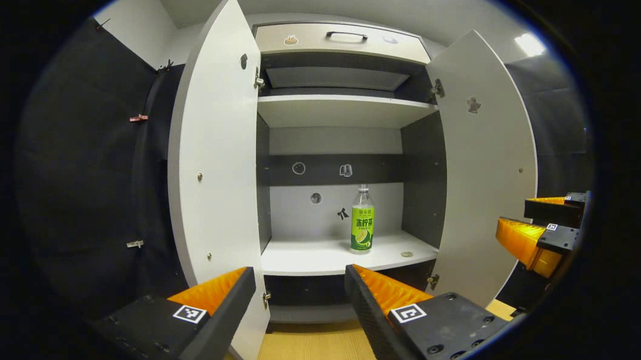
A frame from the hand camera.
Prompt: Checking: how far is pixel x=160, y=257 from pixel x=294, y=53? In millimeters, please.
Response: 1214 mm

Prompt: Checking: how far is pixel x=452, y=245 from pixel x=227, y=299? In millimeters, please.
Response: 492 mm

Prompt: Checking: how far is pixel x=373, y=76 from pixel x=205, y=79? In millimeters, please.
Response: 583 mm

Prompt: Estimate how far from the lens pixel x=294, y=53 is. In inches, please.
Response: 16.6 in

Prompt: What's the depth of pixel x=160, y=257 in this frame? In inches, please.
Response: 27.4 in

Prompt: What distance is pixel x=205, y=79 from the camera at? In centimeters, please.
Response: 17.0 cm

